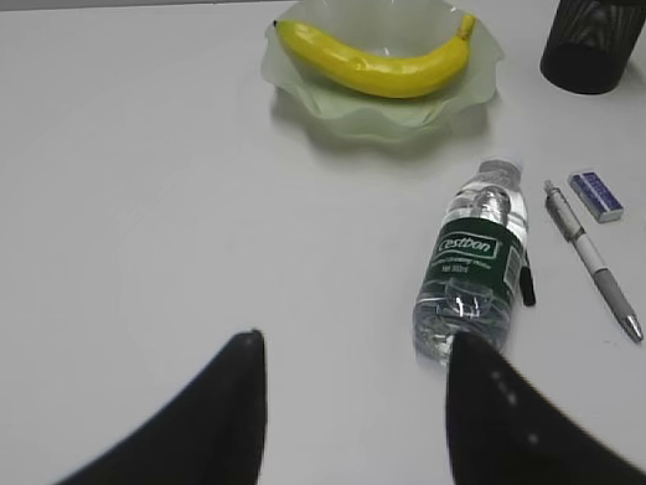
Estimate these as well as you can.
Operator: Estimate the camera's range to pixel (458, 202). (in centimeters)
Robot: 42.1 centimeters.
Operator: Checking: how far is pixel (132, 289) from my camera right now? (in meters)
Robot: 0.428 meters.
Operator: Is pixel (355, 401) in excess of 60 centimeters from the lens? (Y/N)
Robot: N.
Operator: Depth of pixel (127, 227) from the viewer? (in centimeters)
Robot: 46.4 centimeters.
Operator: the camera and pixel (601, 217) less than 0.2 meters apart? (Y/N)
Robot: N.
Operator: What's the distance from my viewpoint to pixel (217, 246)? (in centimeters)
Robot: 45.3 centimeters.
